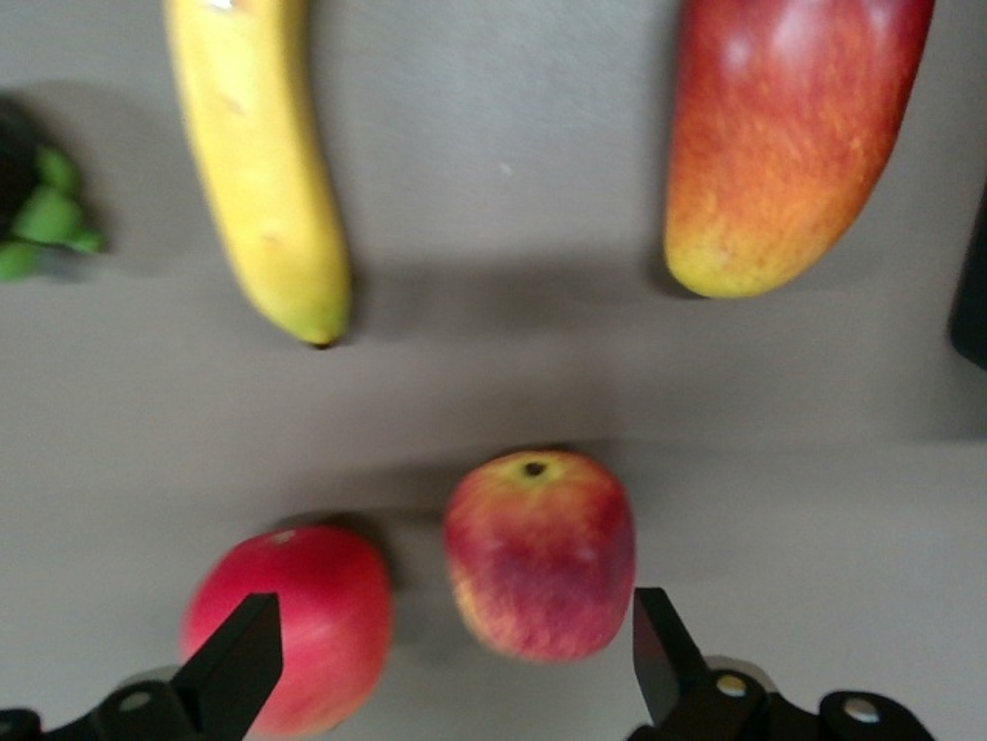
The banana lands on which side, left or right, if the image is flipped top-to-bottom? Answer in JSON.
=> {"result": "left"}
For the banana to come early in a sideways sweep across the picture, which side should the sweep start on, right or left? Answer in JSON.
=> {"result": "left"}
